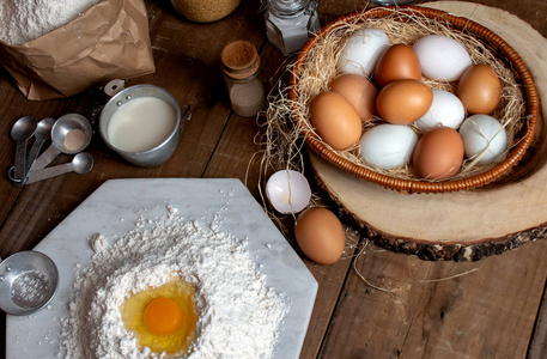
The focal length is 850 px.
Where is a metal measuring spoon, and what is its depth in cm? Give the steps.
Pixel: (73, 165)
Edges: (26, 181), (92, 159)
Size in pixels = √((92 − 26)² + (181 − 159)²) = 70 px
Physical size ≈ 7.3 cm
Depth = focal length × physical size ÷ size in pixels = 850 × 7.3 ÷ 70 = 88.6 cm
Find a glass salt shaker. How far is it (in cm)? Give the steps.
Pixel: (243, 78)
Edges: (236, 41), (250, 116)
Size in pixels = √((250 − 236)² + (116 − 41)²) = 76 px
Physical size ≈ 7.6 cm
Depth = focal length × physical size ÷ size in pixels = 850 × 7.6 ÷ 76 = 85.0 cm
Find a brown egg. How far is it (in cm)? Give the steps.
Pixel: (335, 120)
Edges: (318, 95), (351, 145)
Size in pixels = √((351 − 318)² + (145 − 95)²) = 60 px
Physical size ≈ 5.6 cm
Depth = focal length × physical size ÷ size in pixels = 850 × 5.6 ÷ 60 = 79.3 cm
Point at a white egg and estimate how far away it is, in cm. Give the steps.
Pixel: (388, 145)
Edges: (360, 151), (417, 139)
Size in pixels = √((417 − 360)² + (151 − 139)²) = 58 px
Physical size ≈ 5.5 cm
Depth = focal length × physical size ÷ size in pixels = 850 × 5.5 ÷ 58 = 80.6 cm
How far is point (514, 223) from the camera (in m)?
0.79
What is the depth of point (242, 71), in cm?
82.5
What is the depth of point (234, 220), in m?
0.84
